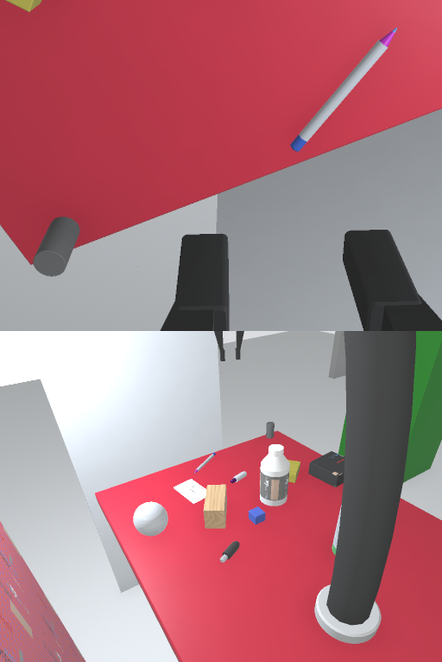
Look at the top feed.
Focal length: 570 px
[request] What's the distance to the cylinder at (56,247) from the camera position, in cm? Answer in a sentence.
[reply] The z-distance from the camera to the cylinder at (56,247) is 40.6 centimetres.
[request] please estimate depth for the point at (343,192)
Use cm. Answer in a sentence.
[reply] The estimated depth of the point at (343,192) from the camera is 98.8 centimetres.
[request] How far back from the lens is the pen at (343,91), in cm? Answer in a sentence.
[reply] The camera's distance to the pen at (343,91) comes out to 37.6 centimetres.
[request] I want to know how far the point at (238,132) is from the camera. Use cm. Answer in a sentence.
[reply] Seen from the camera, the point at (238,132) lies at a depth of 40.1 centimetres.
[request] Give the depth of the point at (36,56) relative to the camera. Use cm. Answer in a sentence.
[reply] The z-distance from the camera to the point at (36,56) is 37.6 centimetres.
[request] The point at (228,18) is less than 86 centimetres from camera, true? True or false?
[reply] True
[request] Is the point at (396,31) at less than 16 centimetres from the camera? True or false?
[reply] False
[request] What is the true 3D distance from the point at (396,31) to the pen at (343,91), in cm? Answer in a sentence.
[reply] Between the point at (396,31) and the pen at (343,91), the distance is 5.1 centimetres.
